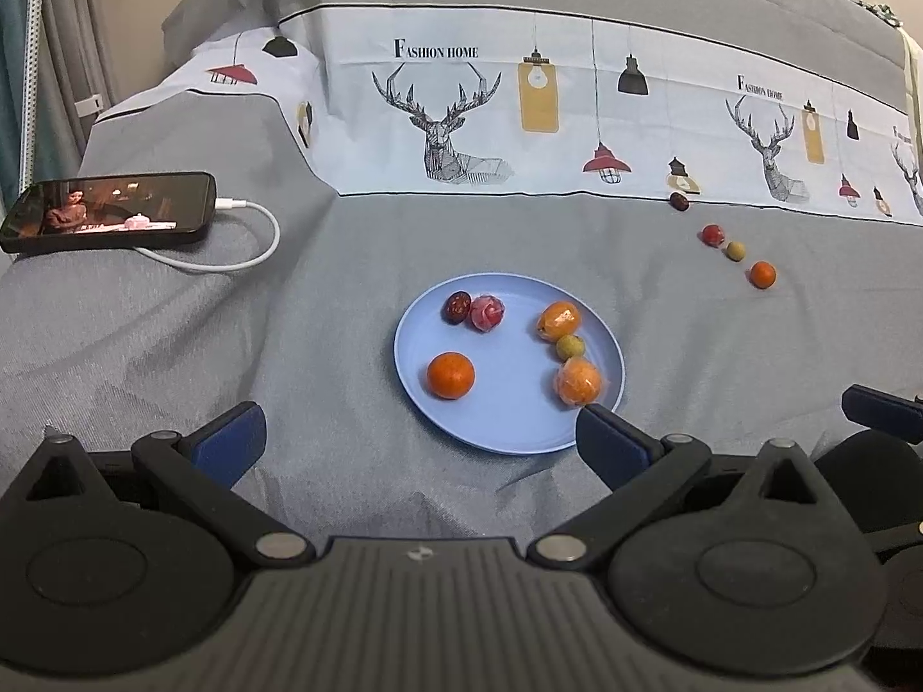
- To centre the phone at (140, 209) in the shot, which way should the camera pan, right or left?
a: left
b: right
- a
- A guess about which side of the phone the orange fruit at (449, 374) is on turned out correct. Which side was guessed, right or left?
a: right
b: left
- a
